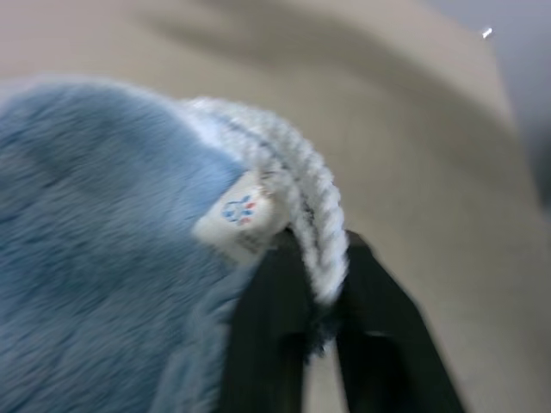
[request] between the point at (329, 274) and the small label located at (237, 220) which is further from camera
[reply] small label located at (237, 220)
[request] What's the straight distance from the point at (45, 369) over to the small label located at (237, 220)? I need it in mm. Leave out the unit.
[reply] 61
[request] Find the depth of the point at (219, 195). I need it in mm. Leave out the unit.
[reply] 109
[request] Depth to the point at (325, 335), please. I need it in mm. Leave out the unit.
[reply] 67
